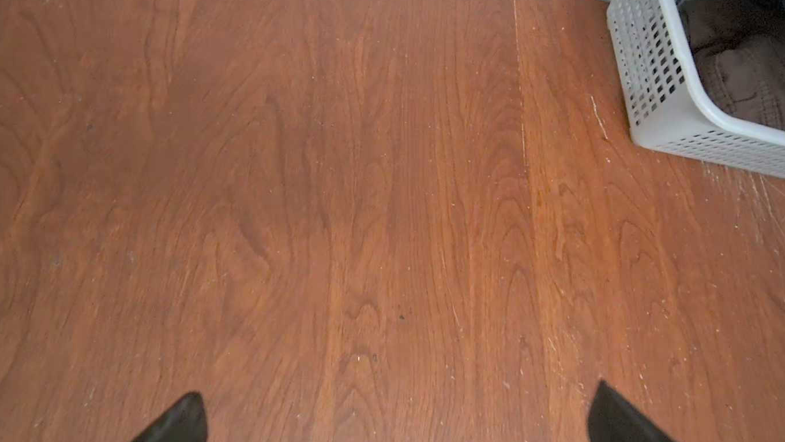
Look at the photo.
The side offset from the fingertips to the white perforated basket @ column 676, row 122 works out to 27.6cm to the right.
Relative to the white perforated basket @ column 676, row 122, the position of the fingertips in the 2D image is lower.
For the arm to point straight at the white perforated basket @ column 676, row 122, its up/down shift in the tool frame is 3.0cm down.
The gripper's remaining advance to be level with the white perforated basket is 30.0cm.
